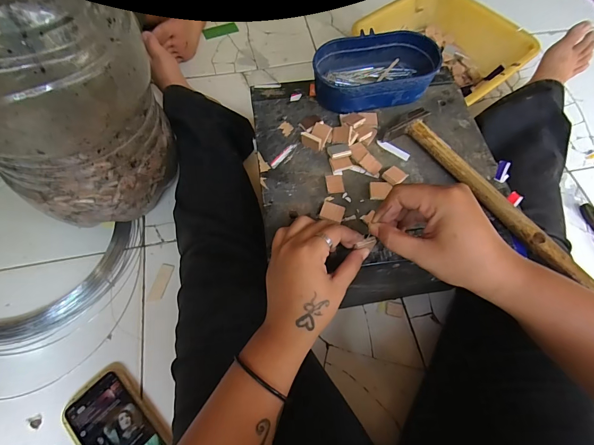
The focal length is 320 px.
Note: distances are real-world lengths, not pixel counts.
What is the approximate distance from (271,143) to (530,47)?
0.559 metres

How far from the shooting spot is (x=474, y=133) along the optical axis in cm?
40.4

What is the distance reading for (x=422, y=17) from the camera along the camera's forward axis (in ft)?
2.321

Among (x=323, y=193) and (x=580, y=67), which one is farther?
(x=580, y=67)

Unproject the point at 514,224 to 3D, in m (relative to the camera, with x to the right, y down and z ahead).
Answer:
(0.222, 0.002, 0.332)

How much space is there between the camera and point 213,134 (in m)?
0.546

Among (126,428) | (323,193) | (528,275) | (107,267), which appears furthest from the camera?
(107,267)

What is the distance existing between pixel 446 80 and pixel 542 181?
229 millimetres

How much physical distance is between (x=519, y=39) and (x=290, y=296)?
2.253 feet

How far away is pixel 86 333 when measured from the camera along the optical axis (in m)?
0.485

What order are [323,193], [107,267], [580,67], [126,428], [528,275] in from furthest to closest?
[580,67], [107,267], [126,428], [323,193], [528,275]

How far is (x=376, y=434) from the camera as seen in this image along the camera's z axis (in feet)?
1.404

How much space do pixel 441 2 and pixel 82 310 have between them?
0.897m

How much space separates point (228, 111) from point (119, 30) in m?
0.262

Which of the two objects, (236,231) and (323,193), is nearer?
(323,193)

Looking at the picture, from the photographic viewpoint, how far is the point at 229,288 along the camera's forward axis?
1.349ft

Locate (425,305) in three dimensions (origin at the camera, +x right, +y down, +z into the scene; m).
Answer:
(0.203, 0.130, 0.512)

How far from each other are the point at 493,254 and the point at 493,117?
1.405ft

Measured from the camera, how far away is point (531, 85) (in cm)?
59.3

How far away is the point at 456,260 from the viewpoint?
0.237m

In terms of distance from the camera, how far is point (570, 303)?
0.732 feet

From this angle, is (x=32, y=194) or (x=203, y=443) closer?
(x=203, y=443)

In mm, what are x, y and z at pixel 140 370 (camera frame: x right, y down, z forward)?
(-223, 211, 462)
